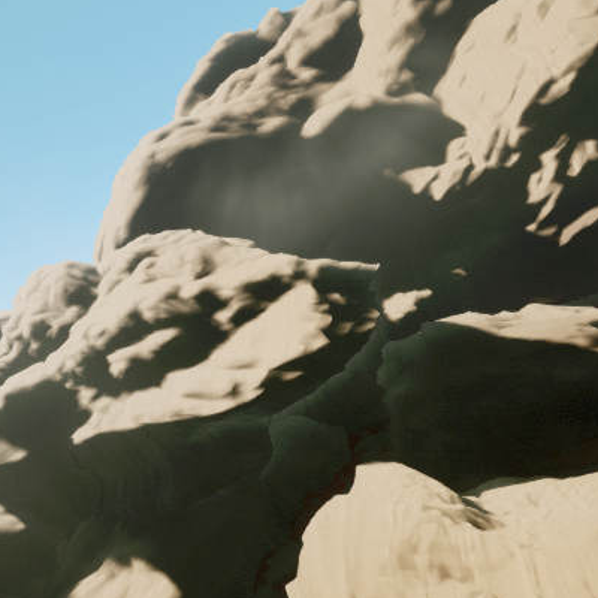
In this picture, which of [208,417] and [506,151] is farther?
[506,151]

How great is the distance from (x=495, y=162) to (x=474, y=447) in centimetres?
4429

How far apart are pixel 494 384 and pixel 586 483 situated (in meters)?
13.8

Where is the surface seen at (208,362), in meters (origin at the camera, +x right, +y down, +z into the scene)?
(-5.44, 3.89, 28.18)

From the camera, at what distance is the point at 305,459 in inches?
1573

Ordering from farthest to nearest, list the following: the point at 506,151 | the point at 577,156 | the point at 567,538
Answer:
the point at 506,151 > the point at 577,156 > the point at 567,538

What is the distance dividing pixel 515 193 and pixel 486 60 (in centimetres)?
1834

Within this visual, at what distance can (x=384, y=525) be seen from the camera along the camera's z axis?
1539 centimetres

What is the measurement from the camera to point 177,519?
30.5 m

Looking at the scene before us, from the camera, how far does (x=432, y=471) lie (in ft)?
101

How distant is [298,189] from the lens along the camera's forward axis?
78.9 meters

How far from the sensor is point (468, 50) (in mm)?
69739

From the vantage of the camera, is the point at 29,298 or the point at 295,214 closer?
the point at 29,298

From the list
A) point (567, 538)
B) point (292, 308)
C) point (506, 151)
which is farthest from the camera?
point (506, 151)

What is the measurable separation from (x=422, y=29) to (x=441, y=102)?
13.0 meters

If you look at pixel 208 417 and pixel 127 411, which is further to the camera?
pixel 127 411

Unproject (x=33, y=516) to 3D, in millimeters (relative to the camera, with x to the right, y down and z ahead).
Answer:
(-17813, 14650, 30496)

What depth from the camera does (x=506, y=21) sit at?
209 ft

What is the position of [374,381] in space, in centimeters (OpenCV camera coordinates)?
(832, 945, 5312)

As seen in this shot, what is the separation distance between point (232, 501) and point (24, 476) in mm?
14526

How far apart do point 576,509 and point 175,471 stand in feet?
74.7

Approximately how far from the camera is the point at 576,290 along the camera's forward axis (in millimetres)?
54605

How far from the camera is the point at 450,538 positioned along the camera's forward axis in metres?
14.2
